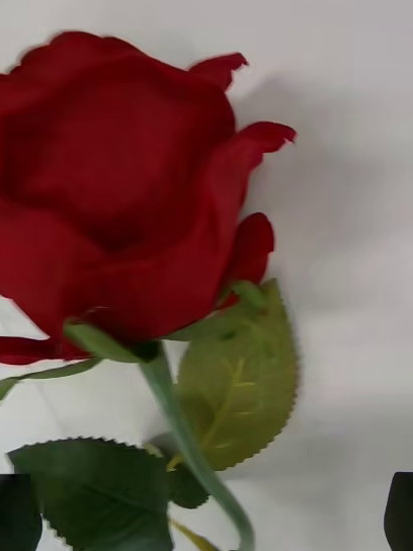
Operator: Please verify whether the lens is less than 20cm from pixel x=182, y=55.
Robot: Yes
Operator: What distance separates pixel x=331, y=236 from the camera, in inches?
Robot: 4.7
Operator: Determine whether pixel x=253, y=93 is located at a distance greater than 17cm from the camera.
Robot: No
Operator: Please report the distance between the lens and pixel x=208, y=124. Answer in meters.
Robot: 0.115
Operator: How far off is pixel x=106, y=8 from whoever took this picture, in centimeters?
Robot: 11.9
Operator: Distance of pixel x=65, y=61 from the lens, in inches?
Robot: 4.8
